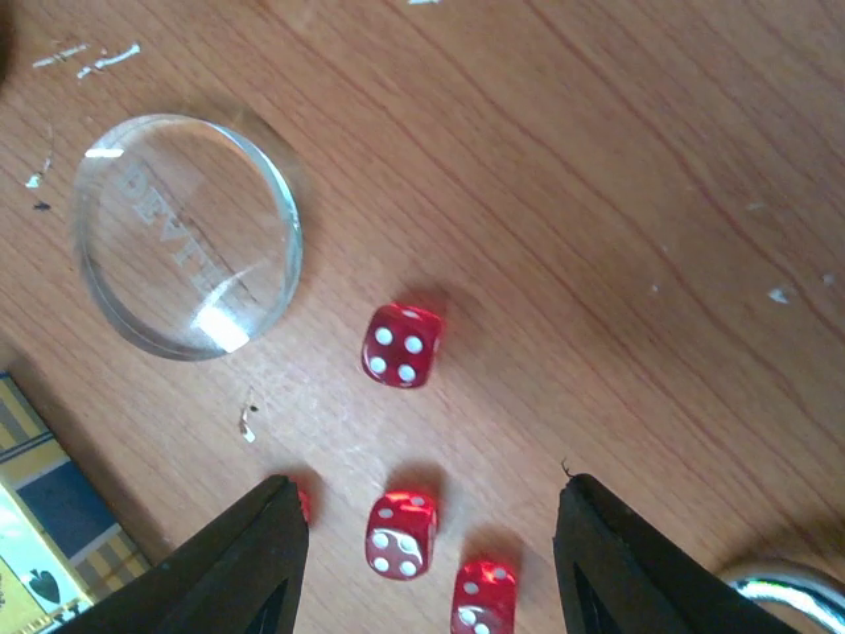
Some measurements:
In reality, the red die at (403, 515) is 0.017 meters wide.
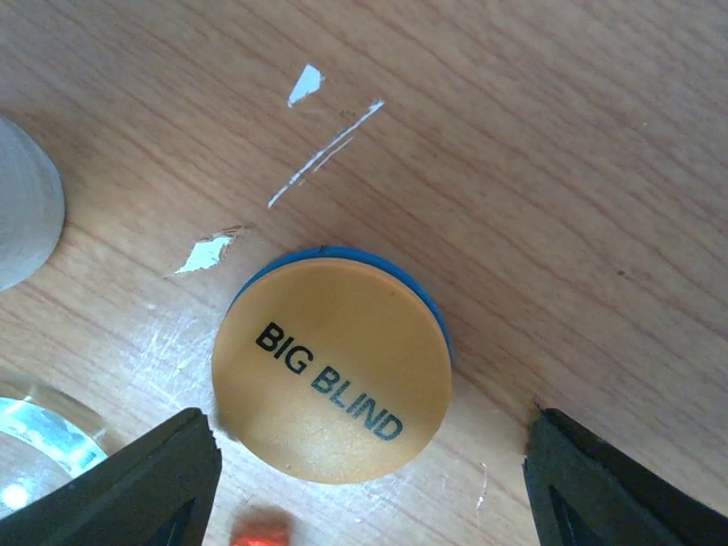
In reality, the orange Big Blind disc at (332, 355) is 0.048 meters wide.
